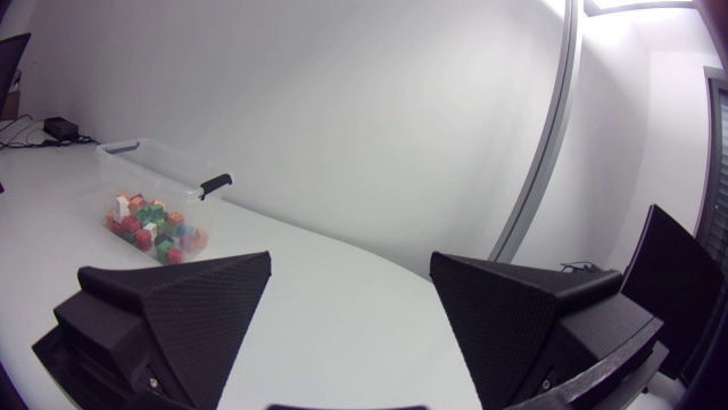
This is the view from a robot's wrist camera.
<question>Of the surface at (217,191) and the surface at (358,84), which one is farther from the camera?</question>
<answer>the surface at (358,84)</answer>
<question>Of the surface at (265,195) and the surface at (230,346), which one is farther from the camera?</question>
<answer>the surface at (265,195)</answer>
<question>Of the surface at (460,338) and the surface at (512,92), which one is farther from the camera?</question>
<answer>the surface at (512,92)</answer>
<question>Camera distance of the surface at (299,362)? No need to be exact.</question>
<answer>about 0.33 m</answer>
